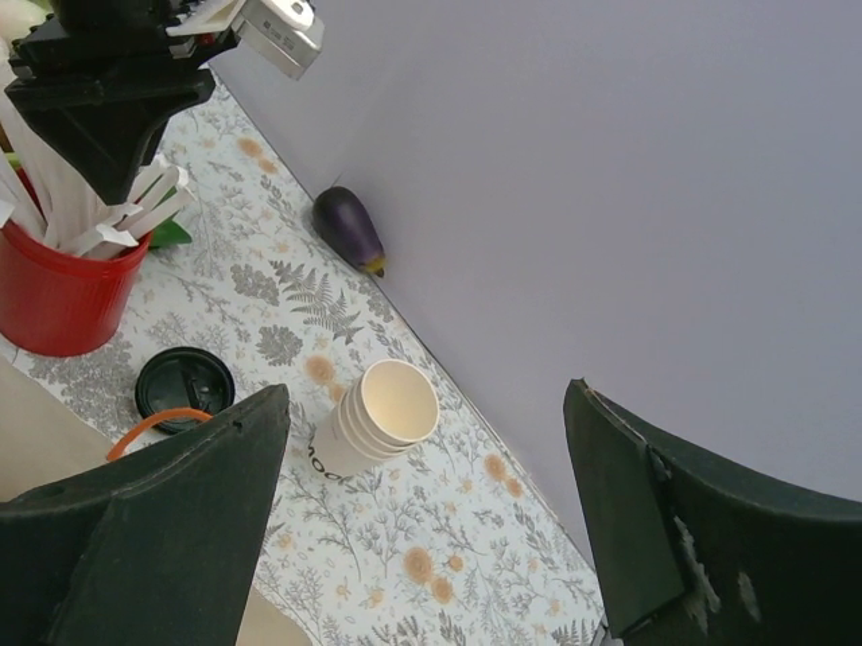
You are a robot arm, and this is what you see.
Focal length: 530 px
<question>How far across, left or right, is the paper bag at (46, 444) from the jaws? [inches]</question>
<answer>Left by 7.6 in</answer>
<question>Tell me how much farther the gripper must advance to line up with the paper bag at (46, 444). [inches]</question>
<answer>Roughly 1.7 in</answer>
